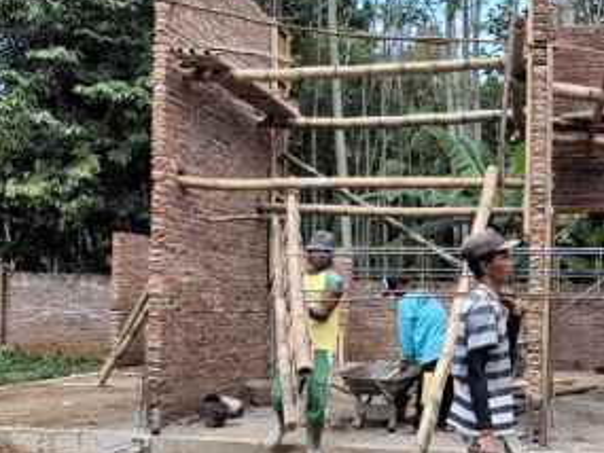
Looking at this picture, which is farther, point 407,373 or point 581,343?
point 581,343

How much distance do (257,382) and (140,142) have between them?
892cm

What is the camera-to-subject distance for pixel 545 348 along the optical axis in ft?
20.9

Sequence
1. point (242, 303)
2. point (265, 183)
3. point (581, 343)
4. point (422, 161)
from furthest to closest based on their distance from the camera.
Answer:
point (422, 161), point (581, 343), point (242, 303), point (265, 183)

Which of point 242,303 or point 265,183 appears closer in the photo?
point 265,183

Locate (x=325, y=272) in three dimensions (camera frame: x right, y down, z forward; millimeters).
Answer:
(260, 446, 6901)

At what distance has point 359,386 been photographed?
7522 mm

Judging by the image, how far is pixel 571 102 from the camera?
8530mm

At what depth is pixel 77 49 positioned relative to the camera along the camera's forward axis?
17.1 metres

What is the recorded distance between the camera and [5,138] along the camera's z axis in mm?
16610

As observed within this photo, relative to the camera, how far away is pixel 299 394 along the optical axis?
6774mm

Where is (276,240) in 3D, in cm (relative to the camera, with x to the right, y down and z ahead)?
(-22, 19, 840)

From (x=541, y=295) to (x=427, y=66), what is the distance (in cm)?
255

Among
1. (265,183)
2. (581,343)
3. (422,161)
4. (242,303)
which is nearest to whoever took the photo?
(265,183)

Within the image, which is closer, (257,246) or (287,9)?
(257,246)

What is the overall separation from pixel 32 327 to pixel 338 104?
8.45 meters

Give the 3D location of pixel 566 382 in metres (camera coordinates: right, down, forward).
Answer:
(4.35, 2.54, 11.18)

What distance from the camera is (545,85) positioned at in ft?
22.3

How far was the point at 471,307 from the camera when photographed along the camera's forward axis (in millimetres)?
3566

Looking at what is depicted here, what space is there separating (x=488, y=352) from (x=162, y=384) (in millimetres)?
4885

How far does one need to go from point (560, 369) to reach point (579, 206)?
20.1 feet

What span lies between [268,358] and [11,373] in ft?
22.2

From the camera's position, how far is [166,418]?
7.70 metres
